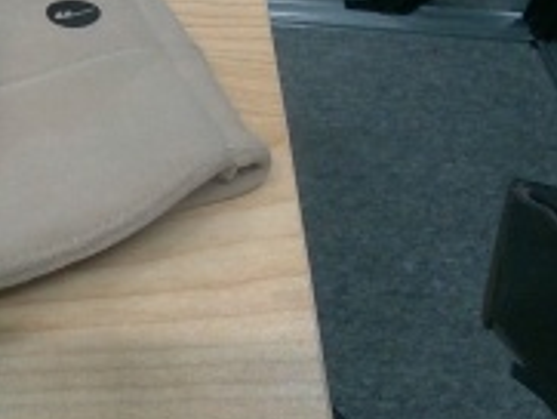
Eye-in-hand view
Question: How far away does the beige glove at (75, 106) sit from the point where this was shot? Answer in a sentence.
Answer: Measured from the camera, the beige glove at (75, 106) is 165 mm away.

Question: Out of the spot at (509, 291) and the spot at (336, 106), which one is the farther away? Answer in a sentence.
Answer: Of the spot at (509, 291) and the spot at (336, 106), the camera is farther from the spot at (336, 106).

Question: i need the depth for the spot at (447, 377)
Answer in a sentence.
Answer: The camera sees the spot at (447, 377) at a depth of 801 mm.

